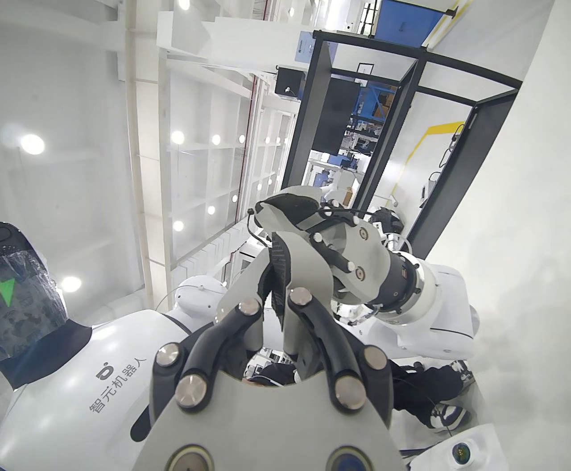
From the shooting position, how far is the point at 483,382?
0.867ft

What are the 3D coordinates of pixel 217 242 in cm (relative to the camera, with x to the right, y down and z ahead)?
(-129.4, 23.8, 430.9)

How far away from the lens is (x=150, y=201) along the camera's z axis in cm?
283.1

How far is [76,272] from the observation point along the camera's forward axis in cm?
249.0

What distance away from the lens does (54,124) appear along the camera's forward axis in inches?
77.27

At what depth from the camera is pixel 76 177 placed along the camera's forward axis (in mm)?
2247

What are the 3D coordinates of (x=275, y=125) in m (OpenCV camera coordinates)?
(-0.149, -2.389, 4.781)

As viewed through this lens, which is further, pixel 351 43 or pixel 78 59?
pixel 78 59

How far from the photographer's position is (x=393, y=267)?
22.4 cm

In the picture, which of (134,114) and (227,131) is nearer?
(134,114)

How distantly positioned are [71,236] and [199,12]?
333.5cm

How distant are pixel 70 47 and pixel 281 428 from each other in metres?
3.365

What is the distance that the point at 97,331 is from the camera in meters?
0.330

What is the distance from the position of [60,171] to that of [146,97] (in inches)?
49.69

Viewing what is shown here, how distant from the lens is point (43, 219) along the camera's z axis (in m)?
2.052

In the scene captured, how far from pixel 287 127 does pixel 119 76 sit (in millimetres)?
3407

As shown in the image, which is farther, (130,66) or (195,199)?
(195,199)

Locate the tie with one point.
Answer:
[250, 212]
